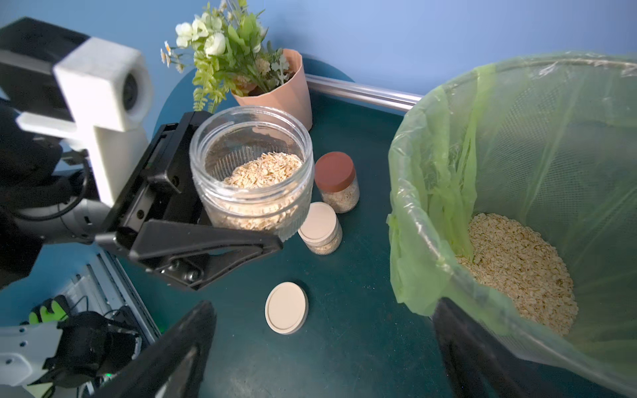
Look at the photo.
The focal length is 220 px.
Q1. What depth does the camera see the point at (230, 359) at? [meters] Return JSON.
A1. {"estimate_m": 0.405}

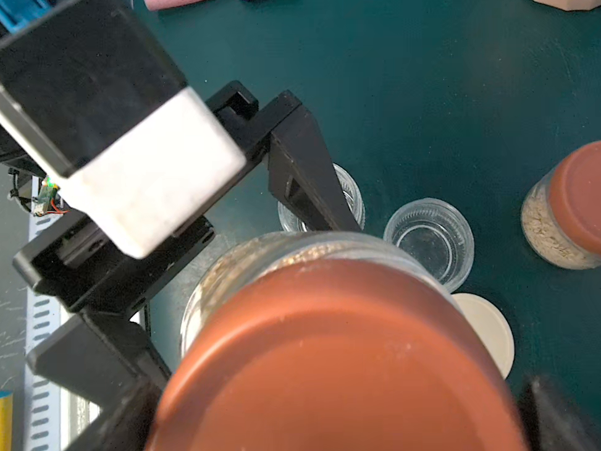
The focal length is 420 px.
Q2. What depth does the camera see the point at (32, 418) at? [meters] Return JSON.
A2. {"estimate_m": 0.469}

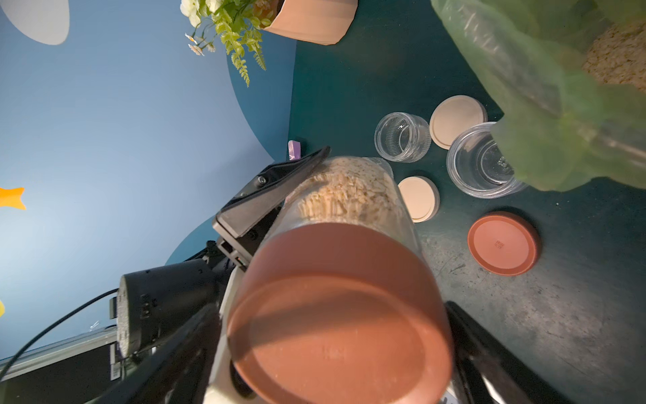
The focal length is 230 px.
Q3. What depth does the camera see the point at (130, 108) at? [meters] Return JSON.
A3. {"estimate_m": 0.552}

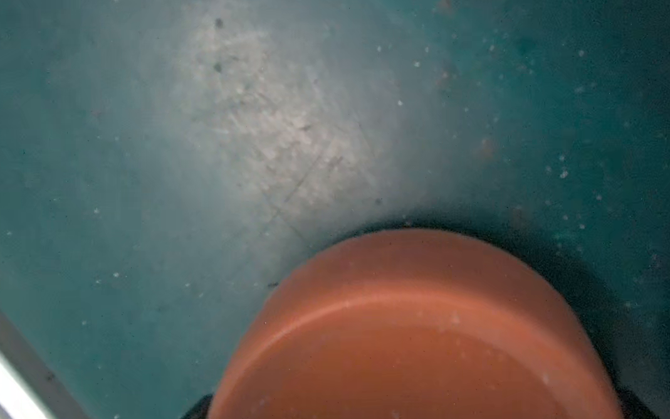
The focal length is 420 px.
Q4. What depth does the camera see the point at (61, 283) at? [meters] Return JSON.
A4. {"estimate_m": 0.123}

